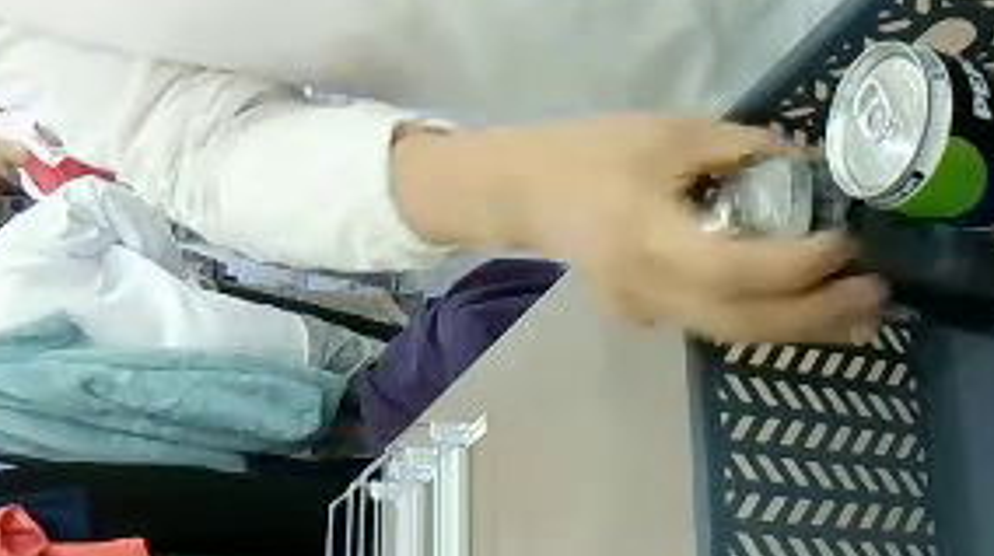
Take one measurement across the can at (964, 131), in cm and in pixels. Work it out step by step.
Real size: about 5.9 cm
Opposite edges: (942, 223), (979, 70)
Apparent size = sqrt((979 - 942)^2 + (223 - 70)^2) = 157 px
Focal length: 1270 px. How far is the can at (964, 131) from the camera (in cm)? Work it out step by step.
Distance = focal length * real size / apparent size = 1270 * 5.9 / 157 = 47.7 cm
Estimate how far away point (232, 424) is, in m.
2.37
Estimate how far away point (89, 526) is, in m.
2.15
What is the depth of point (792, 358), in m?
0.54
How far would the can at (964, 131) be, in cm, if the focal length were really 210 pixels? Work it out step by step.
Distance = focal length * real size / apparent size = 210 * 5.9 / 157 = 7.9 cm
